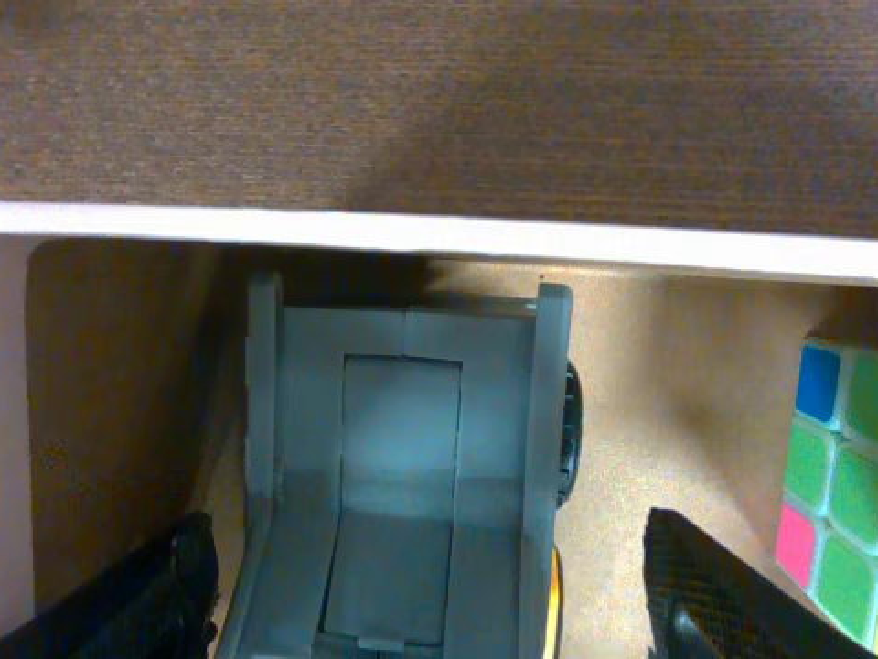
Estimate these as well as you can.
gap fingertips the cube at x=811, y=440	0.101 meters
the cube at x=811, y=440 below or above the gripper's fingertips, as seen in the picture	above
